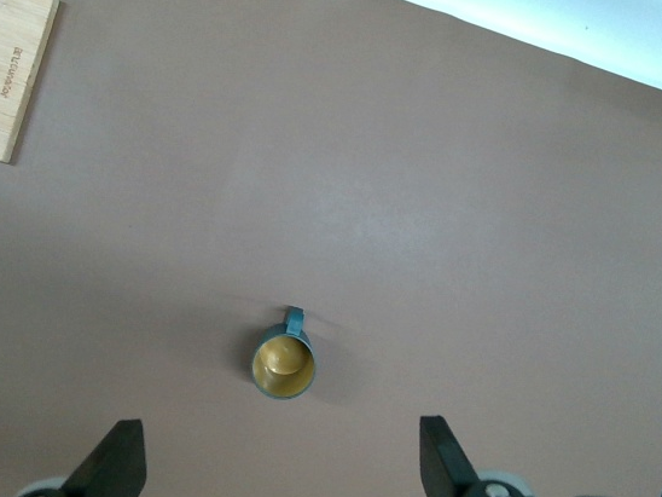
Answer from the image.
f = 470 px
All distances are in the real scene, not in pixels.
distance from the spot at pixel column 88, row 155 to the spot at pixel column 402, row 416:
0.59 metres
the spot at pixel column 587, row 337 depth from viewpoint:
0.71 metres
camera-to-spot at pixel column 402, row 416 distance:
0.69 metres
